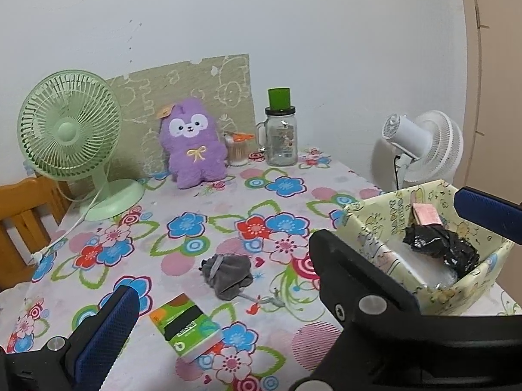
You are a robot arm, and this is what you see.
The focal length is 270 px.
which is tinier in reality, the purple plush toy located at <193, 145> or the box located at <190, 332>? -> box
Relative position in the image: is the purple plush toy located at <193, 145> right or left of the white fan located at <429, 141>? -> left
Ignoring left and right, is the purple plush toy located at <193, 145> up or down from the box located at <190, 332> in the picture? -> up
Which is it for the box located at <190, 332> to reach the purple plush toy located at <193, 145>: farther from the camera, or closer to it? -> farther
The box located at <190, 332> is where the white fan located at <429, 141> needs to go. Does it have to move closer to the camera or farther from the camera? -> closer
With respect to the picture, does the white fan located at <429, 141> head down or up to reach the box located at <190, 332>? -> down
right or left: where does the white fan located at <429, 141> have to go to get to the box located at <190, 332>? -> left
